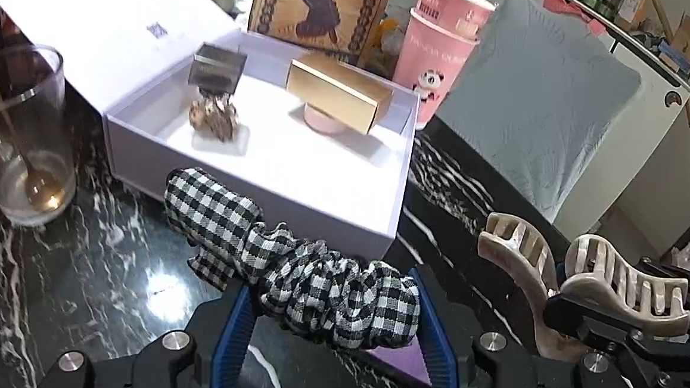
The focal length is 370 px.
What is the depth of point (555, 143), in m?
0.791
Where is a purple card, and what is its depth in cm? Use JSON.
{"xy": [403, 360], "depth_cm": 20.5}
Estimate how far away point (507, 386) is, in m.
0.060
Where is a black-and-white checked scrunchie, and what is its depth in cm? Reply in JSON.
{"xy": [296, 279], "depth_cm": 9.7}
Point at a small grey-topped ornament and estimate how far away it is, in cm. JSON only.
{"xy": [215, 98], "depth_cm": 31.1}
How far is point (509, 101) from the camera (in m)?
0.853
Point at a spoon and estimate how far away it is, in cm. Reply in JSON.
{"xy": [42, 188], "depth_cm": 19.6}
